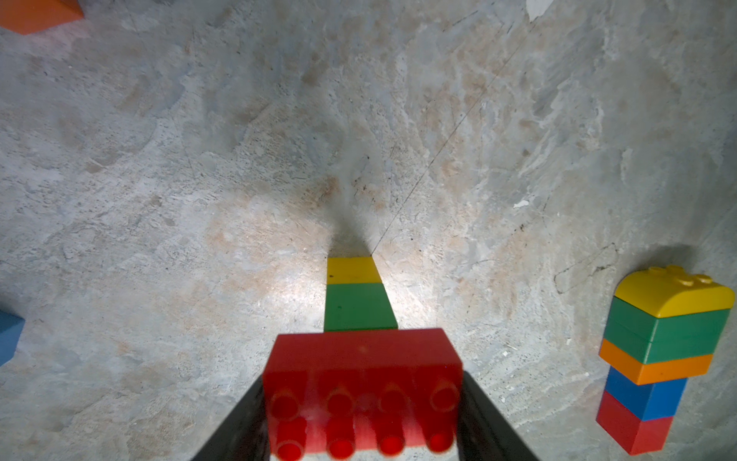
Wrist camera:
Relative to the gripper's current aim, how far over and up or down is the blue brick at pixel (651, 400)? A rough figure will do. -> Right: 24 centimeters and down: 12 centimeters
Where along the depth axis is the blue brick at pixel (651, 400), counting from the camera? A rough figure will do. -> 21 centimeters
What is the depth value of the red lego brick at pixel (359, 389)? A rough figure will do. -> 8 centimeters
